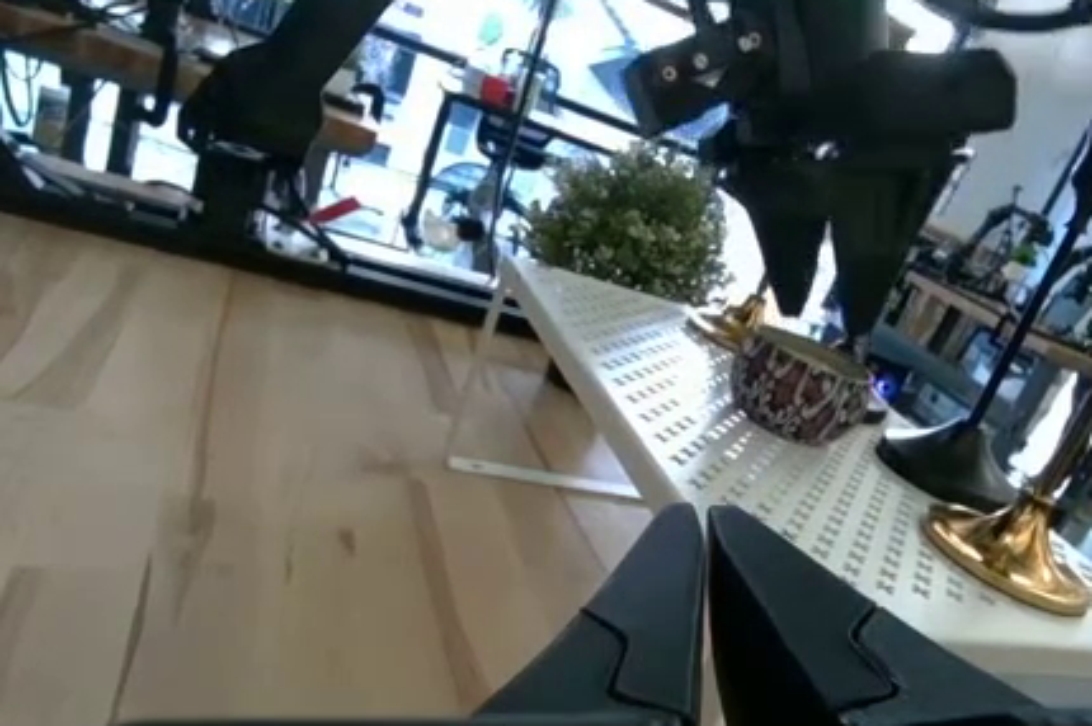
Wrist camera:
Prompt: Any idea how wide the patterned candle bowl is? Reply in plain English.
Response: The patterned candle bowl: about 4.2cm.

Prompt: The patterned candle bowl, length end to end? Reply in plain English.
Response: Roughly 6.0cm at its longest.

